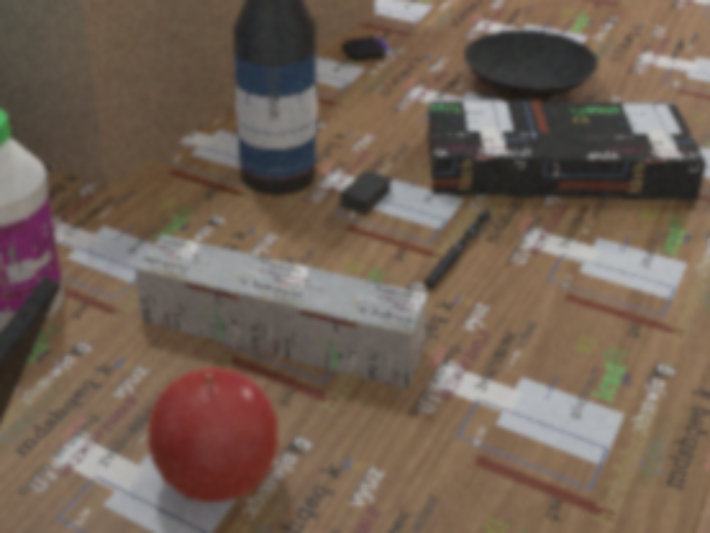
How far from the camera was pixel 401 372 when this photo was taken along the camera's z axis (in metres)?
0.632

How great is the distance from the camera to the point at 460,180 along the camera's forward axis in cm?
79.4

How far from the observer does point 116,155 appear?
0.794 m

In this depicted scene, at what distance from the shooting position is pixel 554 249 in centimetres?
75.3

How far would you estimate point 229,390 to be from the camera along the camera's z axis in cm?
54.3

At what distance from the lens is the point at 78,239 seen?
2.450 ft

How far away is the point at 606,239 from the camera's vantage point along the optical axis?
0.764m

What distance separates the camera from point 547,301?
70.9cm

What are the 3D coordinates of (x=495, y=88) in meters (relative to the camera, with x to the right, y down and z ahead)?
(0.121, -0.155, 0.909)

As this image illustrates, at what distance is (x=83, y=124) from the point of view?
2.536ft

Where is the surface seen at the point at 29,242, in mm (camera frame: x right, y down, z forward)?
(-205, -15, 635)
